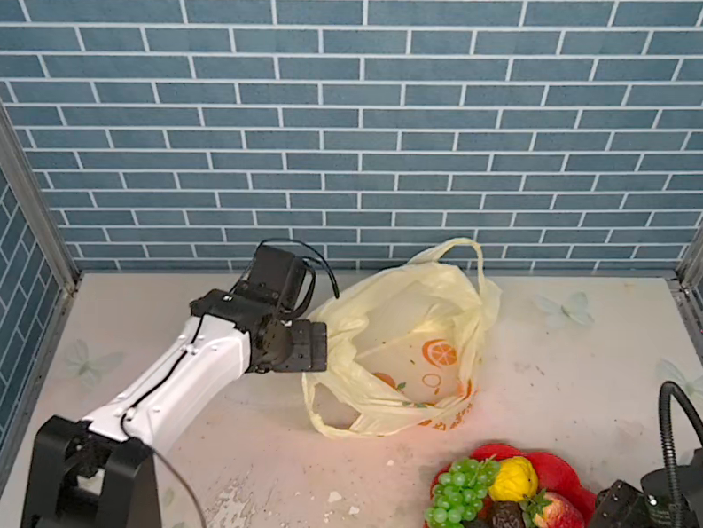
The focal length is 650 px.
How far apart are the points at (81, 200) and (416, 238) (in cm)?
59.8
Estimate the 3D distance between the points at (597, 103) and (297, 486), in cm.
73.3
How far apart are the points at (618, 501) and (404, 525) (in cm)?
31.5
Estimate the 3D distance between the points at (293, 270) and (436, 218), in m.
0.492
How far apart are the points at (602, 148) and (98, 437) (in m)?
0.910
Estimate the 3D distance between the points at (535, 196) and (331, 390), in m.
0.519
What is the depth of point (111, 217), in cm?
116.8
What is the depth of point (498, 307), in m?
1.069
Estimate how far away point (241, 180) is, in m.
1.109
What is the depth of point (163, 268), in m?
1.256
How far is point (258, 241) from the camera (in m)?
1.223
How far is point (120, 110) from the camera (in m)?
1.007
